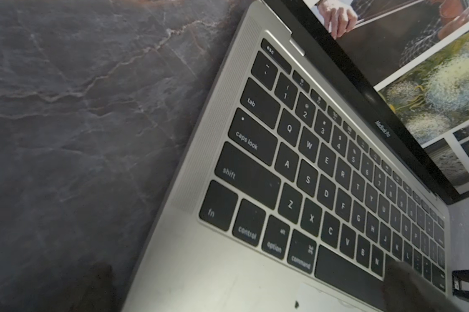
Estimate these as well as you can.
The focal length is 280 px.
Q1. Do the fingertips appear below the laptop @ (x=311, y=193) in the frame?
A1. Yes.

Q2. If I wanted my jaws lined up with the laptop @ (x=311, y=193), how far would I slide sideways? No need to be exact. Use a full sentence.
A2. Centering the tool tip on the laptop @ (x=311, y=193) calls for a sideways translation of 4 cm to the right.

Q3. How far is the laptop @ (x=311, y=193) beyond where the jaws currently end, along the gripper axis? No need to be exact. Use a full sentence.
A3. Along the tool axis, the laptop @ (x=311, y=193) sits beyond the tool tip by 7 cm.

